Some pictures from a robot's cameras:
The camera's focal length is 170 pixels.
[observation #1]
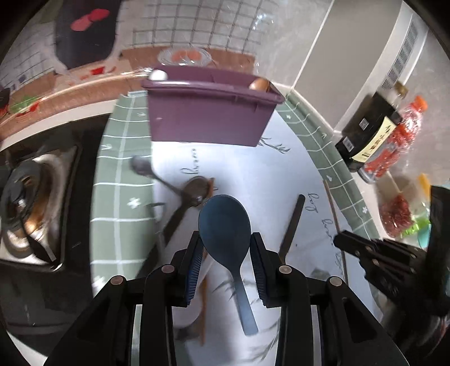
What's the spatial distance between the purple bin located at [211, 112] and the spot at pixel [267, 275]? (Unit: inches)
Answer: 8.5 inches
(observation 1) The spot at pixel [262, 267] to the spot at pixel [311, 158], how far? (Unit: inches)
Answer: 12.3 inches
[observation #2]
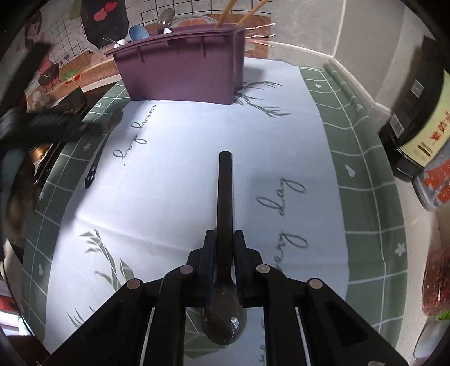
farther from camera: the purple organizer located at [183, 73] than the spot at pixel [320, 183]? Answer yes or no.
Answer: yes
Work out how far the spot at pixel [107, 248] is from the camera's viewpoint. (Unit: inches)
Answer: 4.9 inches
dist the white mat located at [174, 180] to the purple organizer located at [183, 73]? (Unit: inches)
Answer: 5.5 inches
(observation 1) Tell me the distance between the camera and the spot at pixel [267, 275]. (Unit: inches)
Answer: 2.7 inches
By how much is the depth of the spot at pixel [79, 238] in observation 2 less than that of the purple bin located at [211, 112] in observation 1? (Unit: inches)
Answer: 3.8 inches
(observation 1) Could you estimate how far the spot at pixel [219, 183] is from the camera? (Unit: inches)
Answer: 9.4 inches
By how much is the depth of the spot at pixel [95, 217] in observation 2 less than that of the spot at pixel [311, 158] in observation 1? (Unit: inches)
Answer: 7.3 inches
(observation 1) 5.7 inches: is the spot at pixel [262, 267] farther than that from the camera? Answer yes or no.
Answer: no
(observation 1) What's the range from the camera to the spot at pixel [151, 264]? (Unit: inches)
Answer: 6.2 inches
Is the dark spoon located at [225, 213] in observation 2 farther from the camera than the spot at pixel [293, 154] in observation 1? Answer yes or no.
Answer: no
